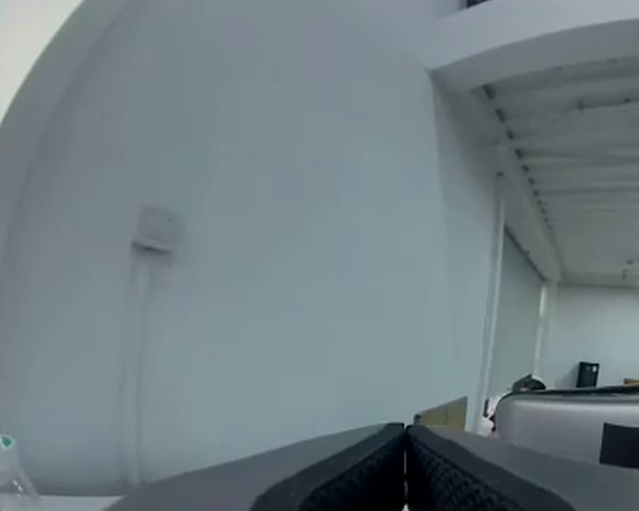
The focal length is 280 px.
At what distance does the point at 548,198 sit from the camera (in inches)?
86.25

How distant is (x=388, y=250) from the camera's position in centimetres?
99.8

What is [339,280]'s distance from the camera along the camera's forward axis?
0.855 metres

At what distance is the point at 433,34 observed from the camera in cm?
123.6

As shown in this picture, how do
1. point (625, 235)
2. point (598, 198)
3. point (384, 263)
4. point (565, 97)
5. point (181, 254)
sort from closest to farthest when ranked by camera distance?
point (181, 254) → point (384, 263) → point (565, 97) → point (598, 198) → point (625, 235)

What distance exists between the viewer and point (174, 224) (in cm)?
58.5

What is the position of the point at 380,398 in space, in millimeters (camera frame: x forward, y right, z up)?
(946, 209, -531)

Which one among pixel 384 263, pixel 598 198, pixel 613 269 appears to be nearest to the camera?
pixel 384 263

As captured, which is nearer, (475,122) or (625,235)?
(475,122)

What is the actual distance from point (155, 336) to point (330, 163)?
63.2 centimetres

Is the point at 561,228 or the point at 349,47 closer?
the point at 349,47

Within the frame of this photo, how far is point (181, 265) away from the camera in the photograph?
59.2cm

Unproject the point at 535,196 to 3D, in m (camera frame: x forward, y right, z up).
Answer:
(2.235, 2.084, 0.656)

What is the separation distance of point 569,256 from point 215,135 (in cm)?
485.1

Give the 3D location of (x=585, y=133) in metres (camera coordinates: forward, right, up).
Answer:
(1.311, 1.736, 0.930)

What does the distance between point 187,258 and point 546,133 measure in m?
2.217

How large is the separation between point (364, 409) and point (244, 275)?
0.620 meters

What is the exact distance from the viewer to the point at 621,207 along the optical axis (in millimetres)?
1778

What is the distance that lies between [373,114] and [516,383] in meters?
4.016

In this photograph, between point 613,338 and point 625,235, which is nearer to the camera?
point 625,235

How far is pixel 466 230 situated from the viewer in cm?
144.0

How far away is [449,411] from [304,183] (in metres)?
1.372

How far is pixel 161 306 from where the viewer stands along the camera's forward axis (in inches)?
22.12
